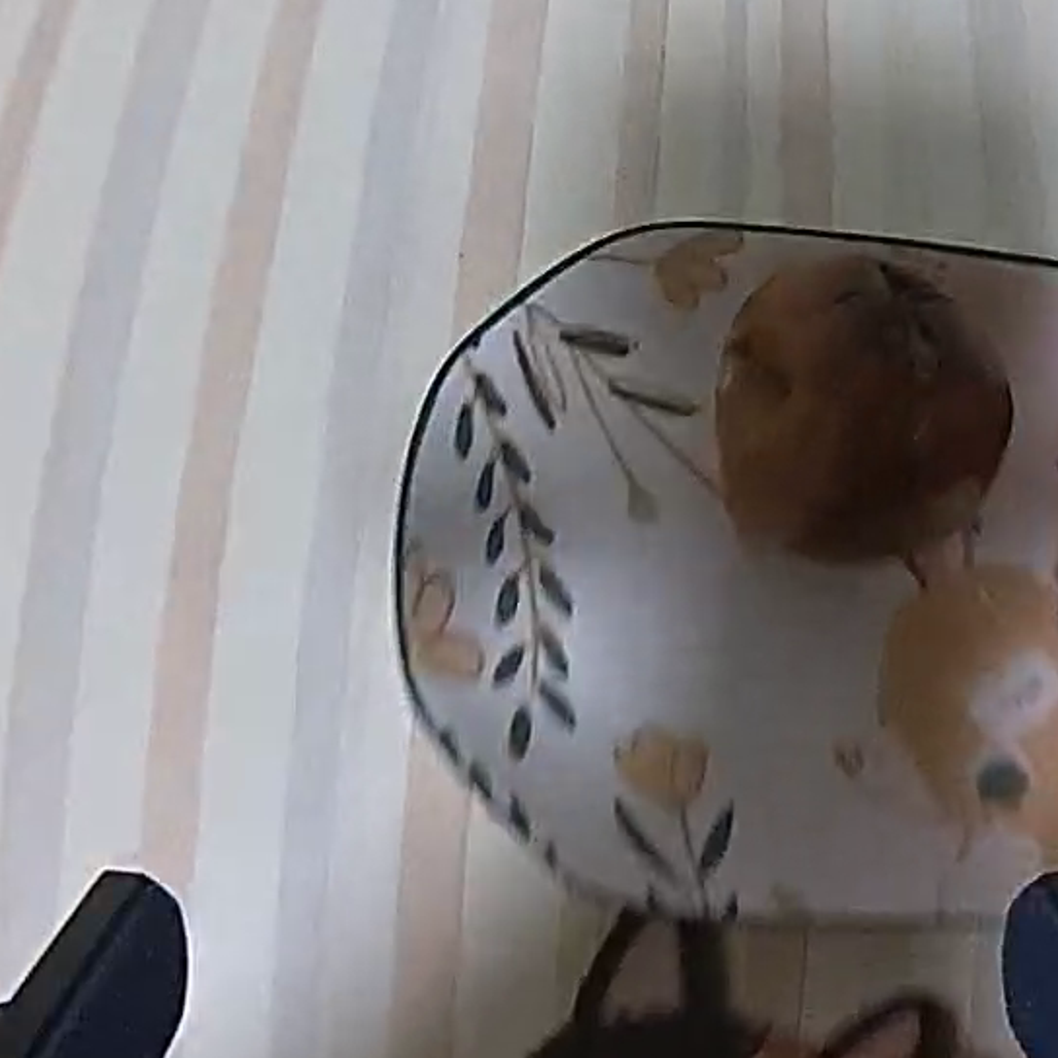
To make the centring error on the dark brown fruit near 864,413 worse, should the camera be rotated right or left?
left
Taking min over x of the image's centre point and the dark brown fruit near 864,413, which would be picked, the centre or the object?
the centre
